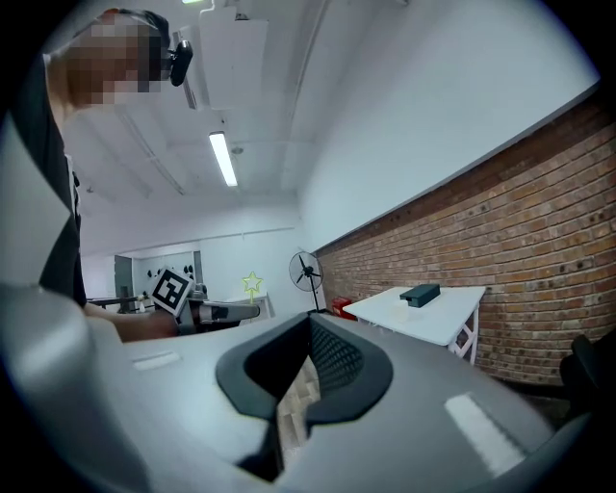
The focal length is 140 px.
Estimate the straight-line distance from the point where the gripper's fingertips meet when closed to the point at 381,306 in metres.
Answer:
0.99

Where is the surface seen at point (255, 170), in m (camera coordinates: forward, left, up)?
(2.644, 1.096, 1.460)

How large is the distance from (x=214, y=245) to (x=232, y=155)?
75.43 inches

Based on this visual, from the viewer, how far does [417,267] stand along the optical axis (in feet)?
3.31

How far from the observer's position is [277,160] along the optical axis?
2480mm

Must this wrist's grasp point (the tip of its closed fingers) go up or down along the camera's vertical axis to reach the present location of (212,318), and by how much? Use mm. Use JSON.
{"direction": "down", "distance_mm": 75}

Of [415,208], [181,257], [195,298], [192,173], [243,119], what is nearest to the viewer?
[195,298]

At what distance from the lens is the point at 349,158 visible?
4.606ft

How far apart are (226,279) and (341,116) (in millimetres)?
3428

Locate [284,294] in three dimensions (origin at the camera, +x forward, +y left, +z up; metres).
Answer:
(3.035, 0.558, -1.104)

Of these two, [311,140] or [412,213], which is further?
[311,140]

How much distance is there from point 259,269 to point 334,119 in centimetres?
296.2

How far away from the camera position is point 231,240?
9.867 ft

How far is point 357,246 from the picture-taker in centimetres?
176.5

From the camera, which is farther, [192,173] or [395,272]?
[192,173]

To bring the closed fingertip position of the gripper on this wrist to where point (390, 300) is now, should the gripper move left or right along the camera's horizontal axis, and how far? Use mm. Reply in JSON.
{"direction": "right", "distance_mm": 591}

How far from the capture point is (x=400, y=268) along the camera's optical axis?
45.98 inches

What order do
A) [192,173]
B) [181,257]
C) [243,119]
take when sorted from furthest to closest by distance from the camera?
[181,257] > [192,173] > [243,119]

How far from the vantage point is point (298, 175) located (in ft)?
9.78

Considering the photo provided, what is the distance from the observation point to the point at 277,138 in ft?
6.55

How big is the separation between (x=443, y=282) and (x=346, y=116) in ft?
6.01

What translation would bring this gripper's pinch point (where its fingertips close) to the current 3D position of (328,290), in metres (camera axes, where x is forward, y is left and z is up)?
(2.739, -0.383, -0.895)

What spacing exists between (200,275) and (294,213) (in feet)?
8.51

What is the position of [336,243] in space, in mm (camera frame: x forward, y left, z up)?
(2287, -419, 6)

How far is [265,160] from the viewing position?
2413 mm

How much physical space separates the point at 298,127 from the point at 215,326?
2464 millimetres

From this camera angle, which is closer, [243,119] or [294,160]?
[243,119]
